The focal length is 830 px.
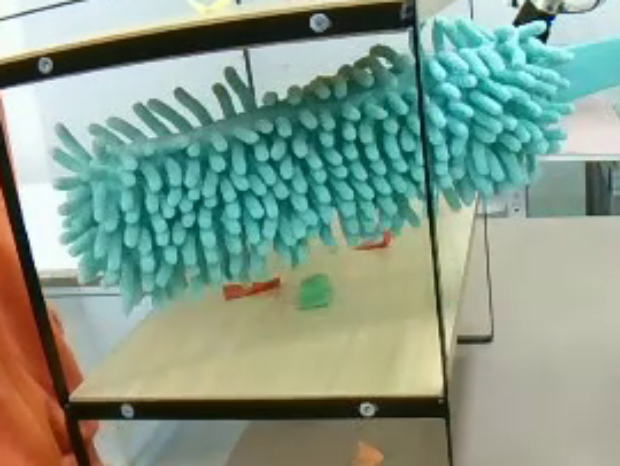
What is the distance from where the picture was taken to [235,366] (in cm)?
43.4

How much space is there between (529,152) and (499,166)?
1.8 centimetres

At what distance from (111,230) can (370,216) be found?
5.37 inches

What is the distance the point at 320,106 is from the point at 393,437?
0.320m

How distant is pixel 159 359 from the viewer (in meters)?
0.455

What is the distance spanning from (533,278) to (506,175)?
0.514 m

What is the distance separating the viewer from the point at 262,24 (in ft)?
1.115

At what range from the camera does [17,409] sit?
2.163 ft

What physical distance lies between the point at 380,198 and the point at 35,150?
1781 mm

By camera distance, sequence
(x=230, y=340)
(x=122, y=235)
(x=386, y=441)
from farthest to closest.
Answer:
(x=386, y=441)
(x=230, y=340)
(x=122, y=235)

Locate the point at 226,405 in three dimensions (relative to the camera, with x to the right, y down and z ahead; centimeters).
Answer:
(-4.2, 8.4, 40.3)

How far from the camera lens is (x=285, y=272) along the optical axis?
1.857 ft

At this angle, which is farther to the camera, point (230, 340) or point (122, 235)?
point (230, 340)

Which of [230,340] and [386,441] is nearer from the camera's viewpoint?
[230,340]

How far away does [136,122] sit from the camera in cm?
43.0

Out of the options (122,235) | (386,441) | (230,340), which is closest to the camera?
(122,235)

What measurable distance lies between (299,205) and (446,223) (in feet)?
0.710

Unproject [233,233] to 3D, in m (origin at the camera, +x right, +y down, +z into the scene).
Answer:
(-0.040, 0.000, 0.429)

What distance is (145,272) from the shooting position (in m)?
0.435

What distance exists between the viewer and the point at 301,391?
1.305 feet

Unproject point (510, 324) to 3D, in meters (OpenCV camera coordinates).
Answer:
(0.202, 0.090, 0.816)

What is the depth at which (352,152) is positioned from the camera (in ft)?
1.406
